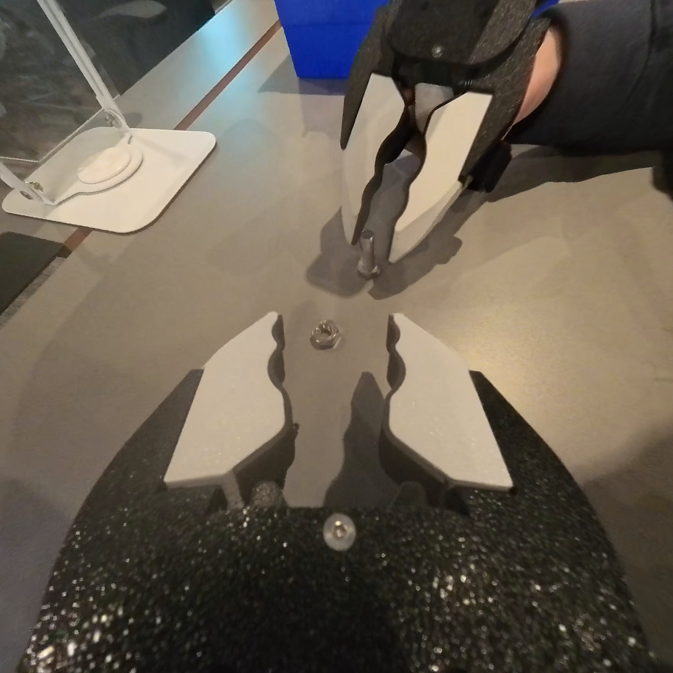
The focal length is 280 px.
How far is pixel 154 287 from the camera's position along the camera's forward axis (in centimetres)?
24.1

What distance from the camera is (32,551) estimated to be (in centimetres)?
16.0

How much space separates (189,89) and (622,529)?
63.4 cm

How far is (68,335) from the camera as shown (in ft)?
0.753

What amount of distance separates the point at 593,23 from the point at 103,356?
40.1cm

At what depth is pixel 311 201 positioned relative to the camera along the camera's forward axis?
0.265 meters

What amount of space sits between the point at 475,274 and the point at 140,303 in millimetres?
267

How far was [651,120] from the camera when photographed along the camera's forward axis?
20.8cm

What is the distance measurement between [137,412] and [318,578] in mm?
197

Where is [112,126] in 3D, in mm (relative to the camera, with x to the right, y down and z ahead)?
(-306, -286, 385)

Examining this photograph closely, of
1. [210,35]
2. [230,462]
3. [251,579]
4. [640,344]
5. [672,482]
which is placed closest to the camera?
[251,579]

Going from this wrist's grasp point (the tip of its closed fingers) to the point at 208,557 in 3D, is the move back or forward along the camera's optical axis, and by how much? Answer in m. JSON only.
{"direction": "back", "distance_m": 0.098}

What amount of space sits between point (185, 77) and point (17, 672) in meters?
0.637

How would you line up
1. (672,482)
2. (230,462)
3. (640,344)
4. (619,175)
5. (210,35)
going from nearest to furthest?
(230,462)
(672,482)
(640,344)
(619,175)
(210,35)

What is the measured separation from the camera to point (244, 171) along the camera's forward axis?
0.301 meters

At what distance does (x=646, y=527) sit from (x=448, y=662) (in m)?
0.165

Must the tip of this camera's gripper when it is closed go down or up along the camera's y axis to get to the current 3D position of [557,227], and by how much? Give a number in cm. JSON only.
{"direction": "up", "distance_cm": 7.3}

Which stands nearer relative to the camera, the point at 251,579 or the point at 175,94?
the point at 251,579

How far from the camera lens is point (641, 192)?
0.218 metres

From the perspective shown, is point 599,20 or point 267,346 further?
point 599,20

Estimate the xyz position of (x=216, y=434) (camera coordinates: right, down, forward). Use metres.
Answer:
(-0.030, 0.025, 0.071)

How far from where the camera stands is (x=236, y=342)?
0.341ft

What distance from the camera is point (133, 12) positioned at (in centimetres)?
59.3

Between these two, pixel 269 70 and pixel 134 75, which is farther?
pixel 134 75

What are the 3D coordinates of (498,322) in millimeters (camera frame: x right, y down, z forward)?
(107, -9, 186)

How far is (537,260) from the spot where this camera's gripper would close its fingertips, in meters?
0.162

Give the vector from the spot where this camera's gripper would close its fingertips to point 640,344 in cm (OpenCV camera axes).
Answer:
(18.0, 1.4, 2.3)
